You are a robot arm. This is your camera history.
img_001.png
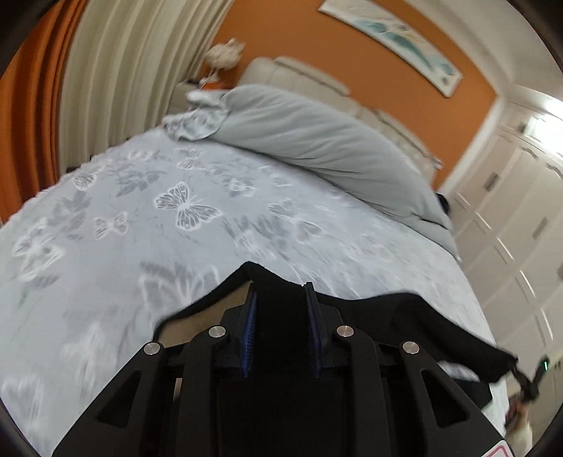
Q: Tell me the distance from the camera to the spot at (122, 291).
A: ~21.8 centimeters
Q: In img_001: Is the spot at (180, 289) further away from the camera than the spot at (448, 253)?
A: No
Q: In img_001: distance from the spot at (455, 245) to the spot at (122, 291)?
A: ~164.1 centimeters
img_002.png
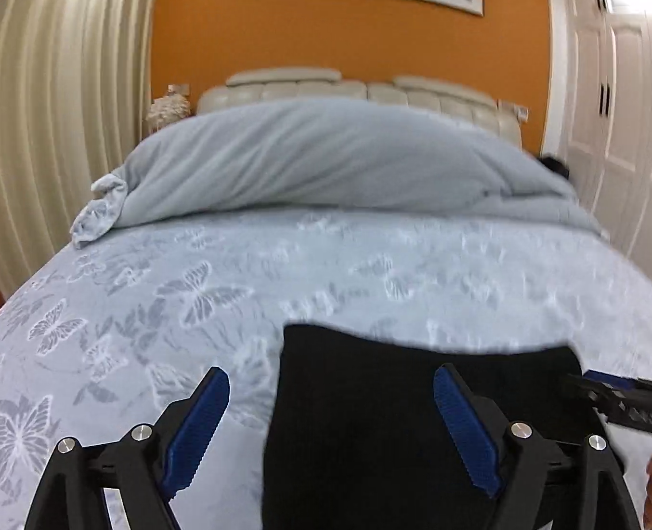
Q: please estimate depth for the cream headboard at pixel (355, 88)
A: ~140.1 centimeters
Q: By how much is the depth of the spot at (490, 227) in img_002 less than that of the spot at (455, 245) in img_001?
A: 42.6 centimeters
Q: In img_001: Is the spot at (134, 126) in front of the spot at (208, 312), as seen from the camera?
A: No
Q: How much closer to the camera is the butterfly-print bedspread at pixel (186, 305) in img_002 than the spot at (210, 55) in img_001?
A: 85.4 centimeters
